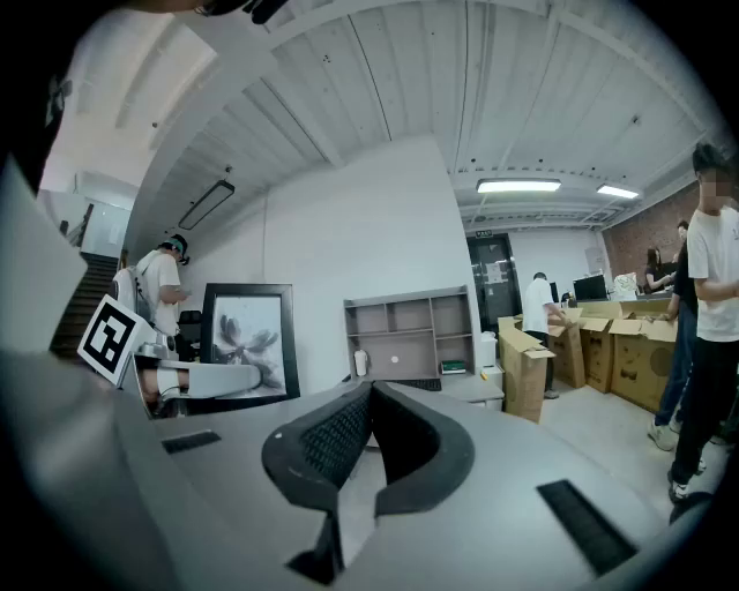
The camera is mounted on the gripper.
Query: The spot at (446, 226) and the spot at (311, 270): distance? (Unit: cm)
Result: 122.2 centimetres or so.
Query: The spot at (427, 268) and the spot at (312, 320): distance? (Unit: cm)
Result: 107.2 centimetres or so.
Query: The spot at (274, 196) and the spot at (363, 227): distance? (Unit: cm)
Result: 134.1 centimetres or so.
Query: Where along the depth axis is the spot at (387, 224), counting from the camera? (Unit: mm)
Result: The spot at (387, 224) sits about 1386 millimetres away.
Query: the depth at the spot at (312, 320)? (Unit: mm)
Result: Depth: 1504 millimetres.
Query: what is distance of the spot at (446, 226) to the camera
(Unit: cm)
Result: Roughly 125.9 centimetres from the viewpoint.
